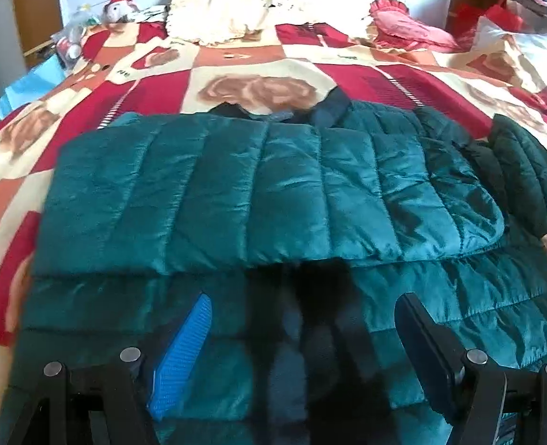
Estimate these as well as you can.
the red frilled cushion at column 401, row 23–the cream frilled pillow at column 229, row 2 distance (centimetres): 59.6
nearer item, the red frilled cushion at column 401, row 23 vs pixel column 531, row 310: pixel column 531, row 310
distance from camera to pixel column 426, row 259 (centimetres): 17.4
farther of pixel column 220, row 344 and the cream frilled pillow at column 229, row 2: cream frilled pillow at column 229, row 2
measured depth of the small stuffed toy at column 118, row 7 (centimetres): 82.9
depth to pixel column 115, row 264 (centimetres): 17.2
